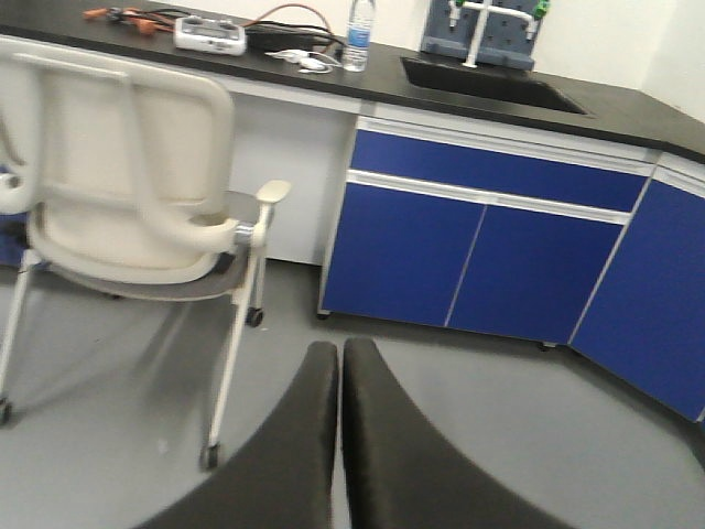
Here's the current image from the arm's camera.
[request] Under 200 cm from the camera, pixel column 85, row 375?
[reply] Yes.
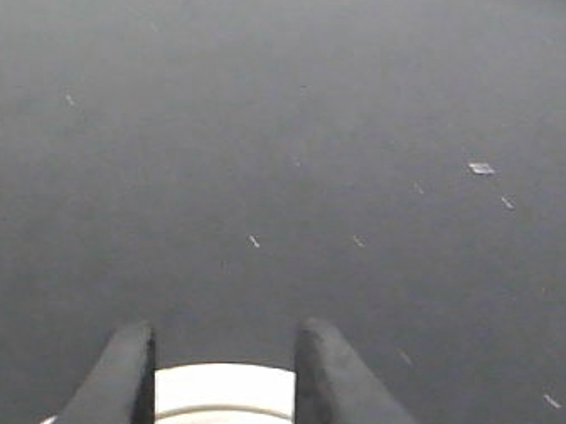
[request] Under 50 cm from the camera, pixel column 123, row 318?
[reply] Yes.
